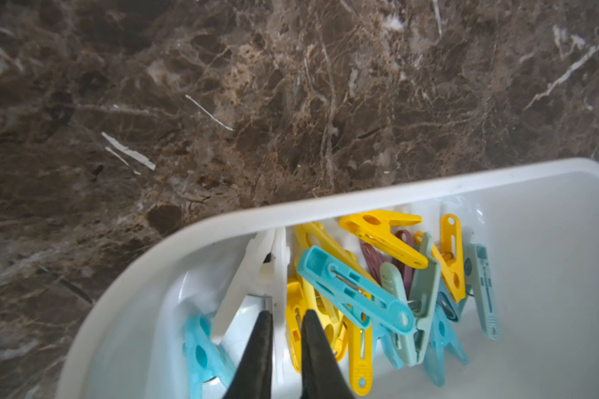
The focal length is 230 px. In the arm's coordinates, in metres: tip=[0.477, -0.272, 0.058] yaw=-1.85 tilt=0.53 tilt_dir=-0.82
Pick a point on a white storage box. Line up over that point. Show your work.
White storage box: at (540, 212)
Where the gripper would land: (267, 286)
Offset right in the image: about 0.161 m
Offset up in the image: about 0.040 m
Image right, in the arm's axes = (cos(yaw), sin(yaw)) = (cos(-1.85), sin(-1.85)) = (-0.276, -0.961)
Image up, in the arm's axes = (-sin(yaw), cos(yaw)) = (0.961, -0.276)
Move = offset right * image right + offset up * image up = 0.161 * (-0.276, -0.961) + 0.040 * (0.961, -0.276) = (-0.006, -0.166) m
New position = tip + move = (0.477, -0.272) + (-0.006, -0.166) = (0.471, -0.438) m
Distance to move = sqrt((-0.006)^2 + (-0.166)^2) = 0.166 m
Lined up before the move (within 0.02 m)? 0.166 >= 0.02, so no
